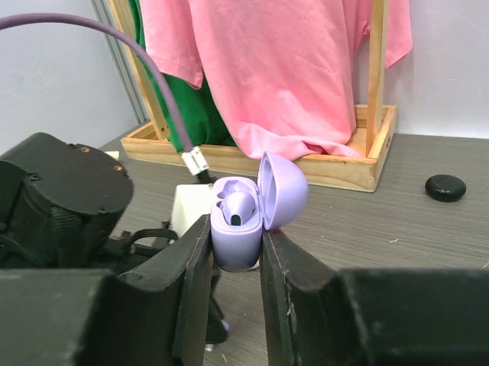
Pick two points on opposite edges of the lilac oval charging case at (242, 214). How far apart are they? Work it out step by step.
True size ~ 4.5 cm
Endpoints: (213, 247), (290, 162)
Size in pixels = sqrt((290 - 213)**2 + (247 - 162)**2) = 115 px
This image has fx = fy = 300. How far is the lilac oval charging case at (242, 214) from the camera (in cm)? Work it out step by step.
Depth = focal length * true size / size in pixels = 300 * 4.5 / 115 = 11.7 cm
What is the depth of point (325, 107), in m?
0.55
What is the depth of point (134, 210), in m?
0.55
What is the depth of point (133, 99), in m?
0.97
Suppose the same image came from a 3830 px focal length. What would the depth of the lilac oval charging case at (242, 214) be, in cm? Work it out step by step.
Depth = focal length * true size / size in pixels = 3830 * 4.5 / 115 = 149.9 cm
